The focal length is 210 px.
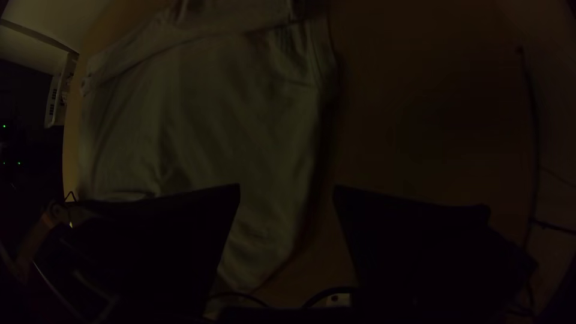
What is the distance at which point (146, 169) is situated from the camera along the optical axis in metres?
0.245

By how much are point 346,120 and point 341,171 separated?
0.050 metres

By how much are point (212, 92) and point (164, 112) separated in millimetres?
86

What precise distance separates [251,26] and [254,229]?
0.789 feet

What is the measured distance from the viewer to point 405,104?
0.184 m

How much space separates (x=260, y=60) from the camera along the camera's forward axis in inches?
8.78

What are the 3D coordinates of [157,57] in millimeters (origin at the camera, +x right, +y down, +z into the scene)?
(-209, -129, 268)

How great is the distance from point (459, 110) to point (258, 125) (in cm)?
22.5

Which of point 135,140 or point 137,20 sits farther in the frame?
point 137,20

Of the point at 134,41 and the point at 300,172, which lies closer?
the point at 300,172

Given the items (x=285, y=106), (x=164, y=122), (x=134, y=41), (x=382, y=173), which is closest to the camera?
(x=382, y=173)

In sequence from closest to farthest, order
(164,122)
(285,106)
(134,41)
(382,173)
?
(382,173) < (285,106) < (164,122) < (134,41)

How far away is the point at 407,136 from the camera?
18.0 centimetres

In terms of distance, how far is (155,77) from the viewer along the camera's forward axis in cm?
26.4

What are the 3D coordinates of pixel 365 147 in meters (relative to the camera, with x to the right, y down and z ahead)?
(0.076, 0.010, 0.190)

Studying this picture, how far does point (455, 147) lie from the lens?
0.165 metres

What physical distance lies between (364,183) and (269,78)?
0.148 m

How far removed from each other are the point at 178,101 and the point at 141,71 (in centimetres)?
12.8

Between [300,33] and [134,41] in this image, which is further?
[134,41]

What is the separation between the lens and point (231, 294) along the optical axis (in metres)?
0.204

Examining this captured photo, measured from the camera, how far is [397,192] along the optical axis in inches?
6.98

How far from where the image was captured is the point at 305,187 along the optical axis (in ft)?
0.641

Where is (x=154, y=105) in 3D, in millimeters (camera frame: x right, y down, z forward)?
(-196, -46, 258)
